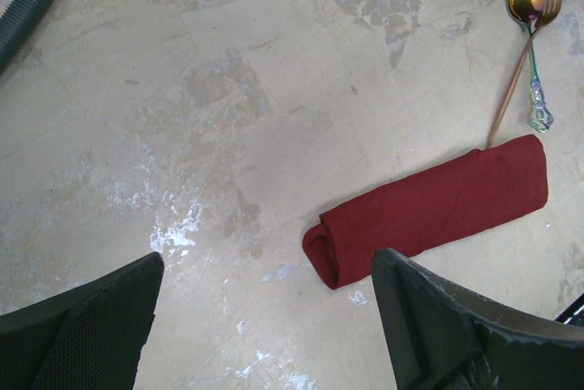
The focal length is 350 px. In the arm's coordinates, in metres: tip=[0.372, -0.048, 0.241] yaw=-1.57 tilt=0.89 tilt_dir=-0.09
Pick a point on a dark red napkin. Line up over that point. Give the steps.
Dark red napkin: pixel (468, 195)
Where the gripper would land: (259, 233)
Gap right in the picture ≈ 0.226 m
Gap up in the picture ≈ 0.041 m
Picture right, in the arm's axes = (cos(yaw), sin(yaw)) = (cos(-1.57), sin(-1.57)) = (0.001, -1.000)
Picture up, in the arm's axes = (-sin(yaw), cos(yaw)) = (1.000, 0.001)
Move = gap right × picture right + gap up × picture up = 0.226 × (0.001, -1.000) + 0.041 × (1.000, 0.001) = (0.041, -0.226) m
Target = tip + move = (0.372, -0.048) + (0.041, -0.226) = (0.413, -0.274) m
Distance to move = √(0.041² + (-0.226)²) = 0.230 m
Lined up before the move (within 0.02 m)? 0.230 ≥ 0.02, so no
